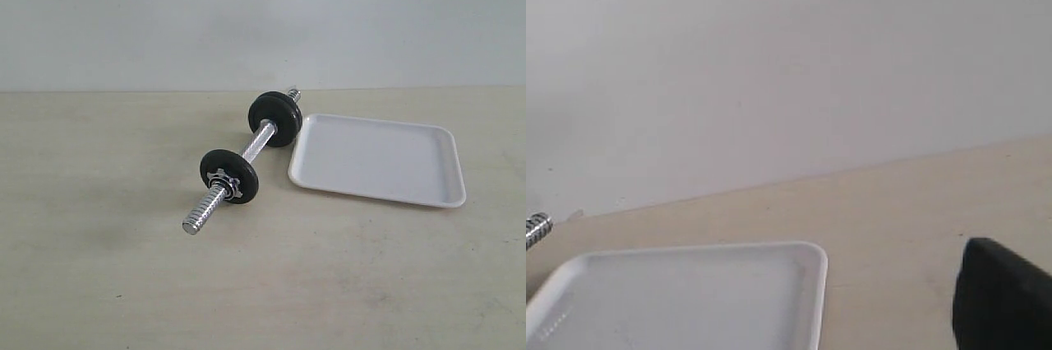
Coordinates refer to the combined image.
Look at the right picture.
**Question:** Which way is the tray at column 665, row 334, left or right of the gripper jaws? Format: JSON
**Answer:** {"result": "left"}

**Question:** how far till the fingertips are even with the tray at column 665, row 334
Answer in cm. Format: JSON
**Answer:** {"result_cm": 30.2}

